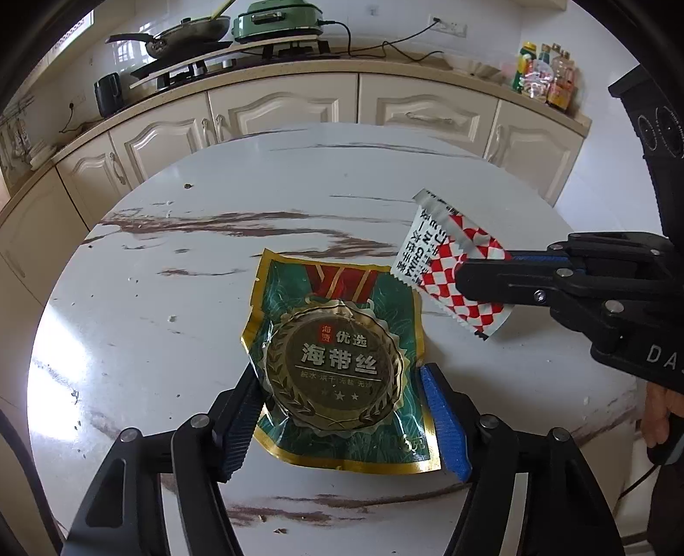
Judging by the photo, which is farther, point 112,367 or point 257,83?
point 257,83

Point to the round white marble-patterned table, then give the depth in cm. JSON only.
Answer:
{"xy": [126, 325], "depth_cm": 19.5}

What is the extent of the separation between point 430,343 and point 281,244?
155 mm

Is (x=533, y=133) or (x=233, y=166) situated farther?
(x=533, y=133)

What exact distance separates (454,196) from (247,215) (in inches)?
9.40

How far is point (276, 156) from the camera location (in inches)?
14.99

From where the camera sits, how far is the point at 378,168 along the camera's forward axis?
349 millimetres

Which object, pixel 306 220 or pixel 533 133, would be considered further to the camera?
pixel 533 133

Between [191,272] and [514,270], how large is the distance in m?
0.25

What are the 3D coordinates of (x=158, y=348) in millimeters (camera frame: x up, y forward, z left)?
(-52, 183, 147)

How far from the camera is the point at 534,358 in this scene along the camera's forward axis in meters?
0.17

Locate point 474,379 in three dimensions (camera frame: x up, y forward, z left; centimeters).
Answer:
(-6.8, 16.8, -9.1)

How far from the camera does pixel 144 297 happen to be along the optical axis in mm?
215

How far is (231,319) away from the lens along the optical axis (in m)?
0.20

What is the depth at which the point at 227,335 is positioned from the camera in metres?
0.19

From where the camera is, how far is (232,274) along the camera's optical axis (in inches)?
9.07

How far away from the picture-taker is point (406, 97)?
68.5 cm

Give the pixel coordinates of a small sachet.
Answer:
(433, 265)

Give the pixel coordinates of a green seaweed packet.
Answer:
[338,364]

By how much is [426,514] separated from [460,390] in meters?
0.09
